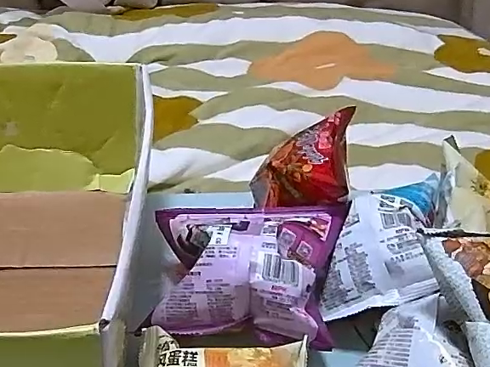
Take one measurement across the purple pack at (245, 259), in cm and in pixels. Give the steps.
Physical size ≈ 8.3 cm
Opposite edges: (239, 328), (251, 208)
Size in the image = √((251 - 239)² + (328 - 208)²) = 121 px
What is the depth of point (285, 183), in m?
0.468
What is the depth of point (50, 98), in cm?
54.0
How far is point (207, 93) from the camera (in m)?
1.100
